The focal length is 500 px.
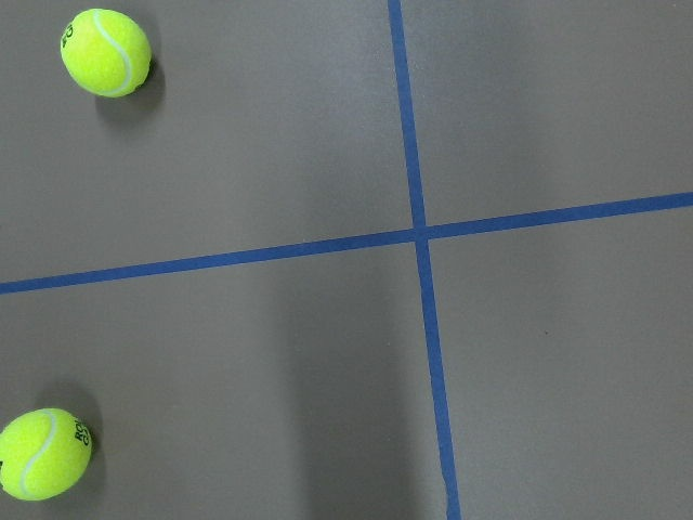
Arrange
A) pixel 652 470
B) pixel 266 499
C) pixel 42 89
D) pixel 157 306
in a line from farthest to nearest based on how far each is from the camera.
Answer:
1. pixel 42 89
2. pixel 157 306
3. pixel 266 499
4. pixel 652 470

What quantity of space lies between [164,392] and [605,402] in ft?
1.124

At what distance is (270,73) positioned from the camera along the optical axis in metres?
0.420

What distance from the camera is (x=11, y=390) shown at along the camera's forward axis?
1.459 ft

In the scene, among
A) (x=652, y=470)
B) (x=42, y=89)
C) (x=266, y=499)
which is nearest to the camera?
(x=652, y=470)

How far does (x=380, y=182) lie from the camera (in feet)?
1.298

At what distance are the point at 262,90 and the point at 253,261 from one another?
0.474 ft

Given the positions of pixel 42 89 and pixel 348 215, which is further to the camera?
pixel 42 89

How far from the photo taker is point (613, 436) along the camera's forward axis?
35.2 cm

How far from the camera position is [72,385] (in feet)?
1.423

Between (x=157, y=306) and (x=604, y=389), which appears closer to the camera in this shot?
(x=604, y=389)

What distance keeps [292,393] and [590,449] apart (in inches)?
8.73

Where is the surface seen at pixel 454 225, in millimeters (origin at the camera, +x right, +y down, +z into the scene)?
(82, -25, 383)

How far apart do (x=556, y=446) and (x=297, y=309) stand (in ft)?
0.710

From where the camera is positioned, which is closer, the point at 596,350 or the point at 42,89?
the point at 596,350

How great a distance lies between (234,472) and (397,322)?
0.588 feet

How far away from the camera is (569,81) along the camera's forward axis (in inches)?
14.73

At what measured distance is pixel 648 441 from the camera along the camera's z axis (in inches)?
13.67

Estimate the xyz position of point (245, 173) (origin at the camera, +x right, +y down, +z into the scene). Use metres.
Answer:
(-0.085, -0.071, 0.418)

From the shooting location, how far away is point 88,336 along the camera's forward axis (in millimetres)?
434

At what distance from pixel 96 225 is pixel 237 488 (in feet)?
0.834

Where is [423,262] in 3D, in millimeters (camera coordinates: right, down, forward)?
(60, 3, 385)

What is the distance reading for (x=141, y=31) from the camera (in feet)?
1.342
